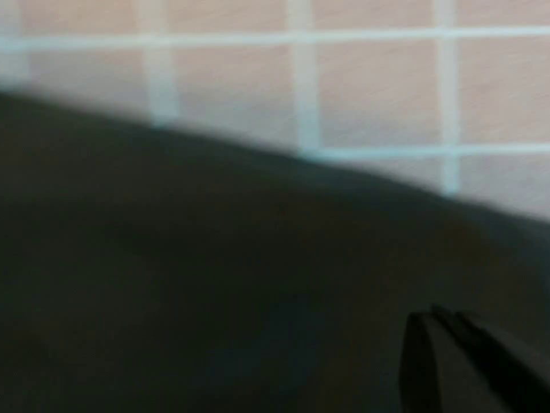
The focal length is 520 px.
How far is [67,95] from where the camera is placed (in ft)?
0.55

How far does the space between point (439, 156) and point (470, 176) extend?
13 millimetres

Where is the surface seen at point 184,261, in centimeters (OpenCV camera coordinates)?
(-3.1, 1.9, 17.4)

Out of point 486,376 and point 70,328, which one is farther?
point 70,328

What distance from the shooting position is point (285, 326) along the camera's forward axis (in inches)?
6.98

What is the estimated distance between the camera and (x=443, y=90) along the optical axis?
0.18m

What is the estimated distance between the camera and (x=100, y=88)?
170 millimetres

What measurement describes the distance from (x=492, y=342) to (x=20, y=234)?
0.14 meters

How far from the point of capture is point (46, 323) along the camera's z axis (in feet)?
0.56

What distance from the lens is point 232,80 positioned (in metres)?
0.17

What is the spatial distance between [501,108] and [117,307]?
14.6cm

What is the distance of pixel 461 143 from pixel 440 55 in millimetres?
30

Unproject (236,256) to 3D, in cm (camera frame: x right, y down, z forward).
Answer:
(-1.3, 1.7, 17.5)

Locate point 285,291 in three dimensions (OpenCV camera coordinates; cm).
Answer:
(0.3, 2.9, 17.7)

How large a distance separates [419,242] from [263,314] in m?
0.06

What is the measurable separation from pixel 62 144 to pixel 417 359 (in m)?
0.13

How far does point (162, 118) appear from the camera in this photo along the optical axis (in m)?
0.17

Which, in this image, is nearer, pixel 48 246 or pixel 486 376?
pixel 486 376

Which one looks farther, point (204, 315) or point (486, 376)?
point (204, 315)

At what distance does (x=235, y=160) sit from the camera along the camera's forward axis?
17.4 cm

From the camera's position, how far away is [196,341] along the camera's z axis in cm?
17.6
